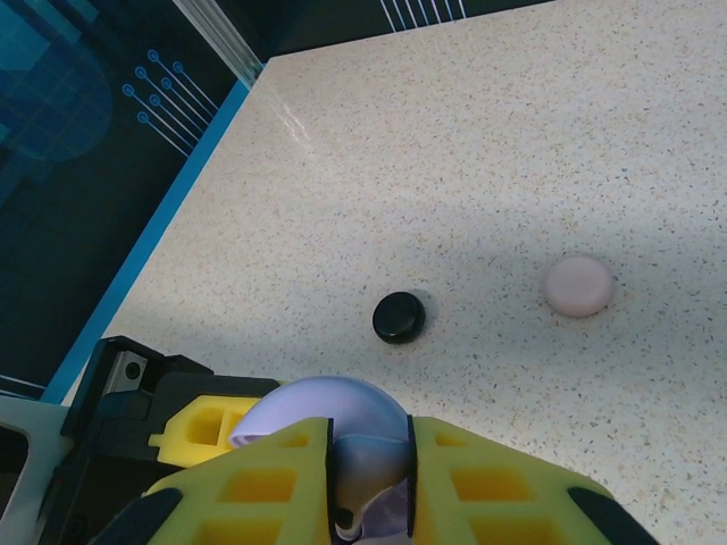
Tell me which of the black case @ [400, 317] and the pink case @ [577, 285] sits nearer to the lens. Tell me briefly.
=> The pink case sits closer.
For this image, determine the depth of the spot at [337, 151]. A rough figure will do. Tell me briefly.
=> I'd estimate 578 mm.
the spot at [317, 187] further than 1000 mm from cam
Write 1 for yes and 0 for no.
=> 0
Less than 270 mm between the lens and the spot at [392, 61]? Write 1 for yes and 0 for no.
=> 0
